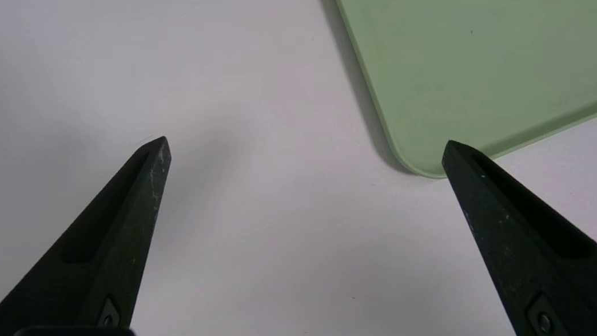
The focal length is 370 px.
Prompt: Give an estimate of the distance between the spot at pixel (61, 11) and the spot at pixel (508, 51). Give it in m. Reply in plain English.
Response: Straight line: 0.301 metres.

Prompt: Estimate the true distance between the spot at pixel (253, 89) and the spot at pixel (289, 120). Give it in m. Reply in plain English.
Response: 0.031 metres

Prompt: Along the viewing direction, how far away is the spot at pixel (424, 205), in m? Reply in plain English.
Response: Around 0.260 metres.

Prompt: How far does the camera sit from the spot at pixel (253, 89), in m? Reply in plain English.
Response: Around 0.239 metres.

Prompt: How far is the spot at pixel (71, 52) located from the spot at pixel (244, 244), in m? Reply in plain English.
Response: Straight line: 0.163 metres.

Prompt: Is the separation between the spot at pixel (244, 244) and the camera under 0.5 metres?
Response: Yep.

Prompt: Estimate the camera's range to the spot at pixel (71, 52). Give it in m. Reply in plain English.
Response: The spot at pixel (71, 52) sits about 0.219 metres away.

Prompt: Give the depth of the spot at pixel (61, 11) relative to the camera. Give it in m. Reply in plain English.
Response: 0.218 metres.

